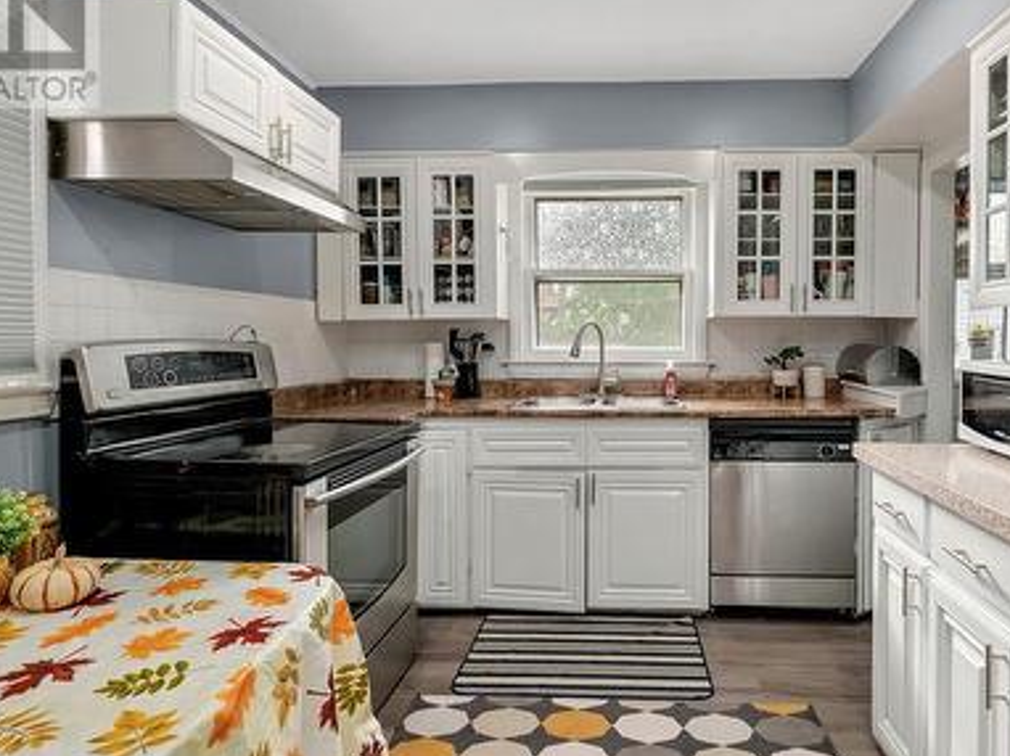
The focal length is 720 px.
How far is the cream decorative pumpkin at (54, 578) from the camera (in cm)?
122.8
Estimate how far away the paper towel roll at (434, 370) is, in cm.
366.0
